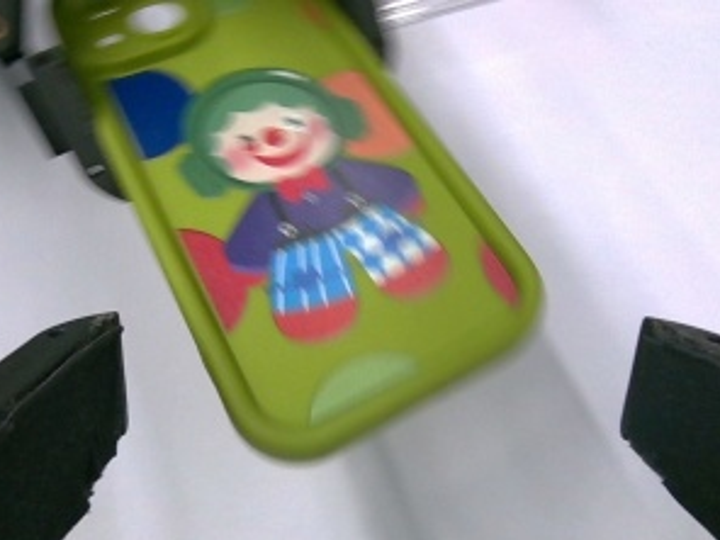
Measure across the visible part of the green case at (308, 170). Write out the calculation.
Real size ≈ 7.3 cm
Edge pixels: (153, 246), (420, 116)
Size in the image = √((420 − 153)² + (246 − 116)²) = 297 px
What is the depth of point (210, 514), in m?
0.187
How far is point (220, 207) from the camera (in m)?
0.124
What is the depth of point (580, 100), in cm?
26.9
